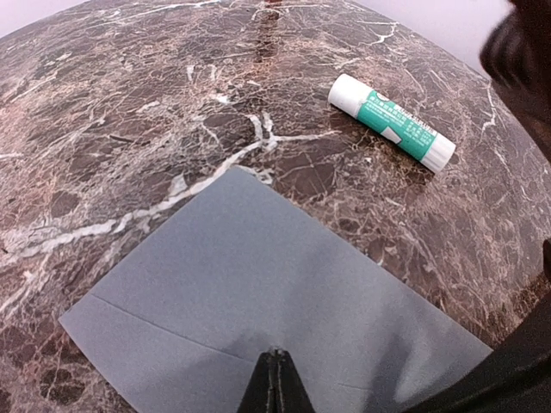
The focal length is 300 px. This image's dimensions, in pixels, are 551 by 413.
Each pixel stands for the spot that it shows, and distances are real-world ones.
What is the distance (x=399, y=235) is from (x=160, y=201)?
0.386ft

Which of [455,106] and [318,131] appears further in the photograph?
[455,106]

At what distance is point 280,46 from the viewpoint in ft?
0.79

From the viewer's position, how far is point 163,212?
0.13 meters

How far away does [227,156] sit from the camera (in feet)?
0.50

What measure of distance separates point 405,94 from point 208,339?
24.3cm

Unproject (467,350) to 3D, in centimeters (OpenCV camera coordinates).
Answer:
(9.4, 6.8, 10.7)

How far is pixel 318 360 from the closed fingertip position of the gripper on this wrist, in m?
0.02

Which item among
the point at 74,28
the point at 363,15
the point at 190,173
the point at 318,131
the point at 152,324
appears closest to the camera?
the point at 152,324

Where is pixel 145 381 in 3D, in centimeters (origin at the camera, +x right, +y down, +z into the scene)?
(-4.3, 6.1, 8.6)

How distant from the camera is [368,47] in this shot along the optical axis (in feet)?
0.91

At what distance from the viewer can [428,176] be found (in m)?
0.17

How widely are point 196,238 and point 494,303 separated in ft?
0.53

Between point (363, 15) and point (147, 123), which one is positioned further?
point (363, 15)

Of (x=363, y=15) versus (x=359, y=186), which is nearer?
(x=359, y=186)

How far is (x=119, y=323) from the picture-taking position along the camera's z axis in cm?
9.5

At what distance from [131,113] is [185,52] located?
87 millimetres

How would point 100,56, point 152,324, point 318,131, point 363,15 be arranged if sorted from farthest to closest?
point 363,15, point 100,56, point 318,131, point 152,324

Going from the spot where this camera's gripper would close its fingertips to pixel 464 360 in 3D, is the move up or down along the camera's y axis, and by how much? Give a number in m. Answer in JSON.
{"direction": "down", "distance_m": 0.017}

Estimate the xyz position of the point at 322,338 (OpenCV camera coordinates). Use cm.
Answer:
(2.1, 5.0, 10.5)

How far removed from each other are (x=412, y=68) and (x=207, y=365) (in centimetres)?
32.7

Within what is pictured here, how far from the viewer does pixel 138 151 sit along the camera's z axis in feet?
0.48

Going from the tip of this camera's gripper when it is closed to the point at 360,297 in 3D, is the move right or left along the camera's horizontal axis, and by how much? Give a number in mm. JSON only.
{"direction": "right", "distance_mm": 36}

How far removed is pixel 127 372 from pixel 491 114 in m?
0.39

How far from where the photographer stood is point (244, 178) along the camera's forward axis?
0.473 feet

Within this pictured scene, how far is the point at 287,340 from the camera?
10.3cm

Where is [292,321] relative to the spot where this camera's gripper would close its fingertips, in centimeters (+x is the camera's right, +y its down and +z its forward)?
(0.7, -1.1, 1.5)
